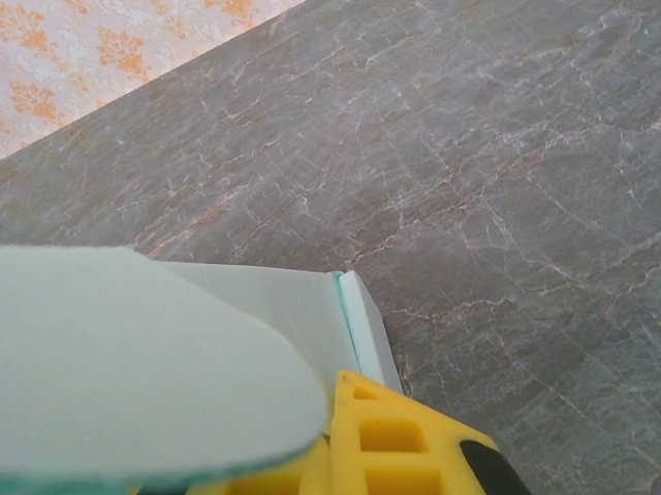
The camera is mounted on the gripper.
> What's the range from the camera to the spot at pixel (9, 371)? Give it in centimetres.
about 4.1 centimetres
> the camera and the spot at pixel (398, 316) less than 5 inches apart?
nope
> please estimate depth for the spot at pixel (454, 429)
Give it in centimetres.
about 6.8 centimetres
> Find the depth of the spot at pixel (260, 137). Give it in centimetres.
about 29.3 centimetres
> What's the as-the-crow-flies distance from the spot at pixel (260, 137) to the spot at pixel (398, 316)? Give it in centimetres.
about 18.1 centimetres
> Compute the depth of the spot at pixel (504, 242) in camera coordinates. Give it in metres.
about 0.170 metres
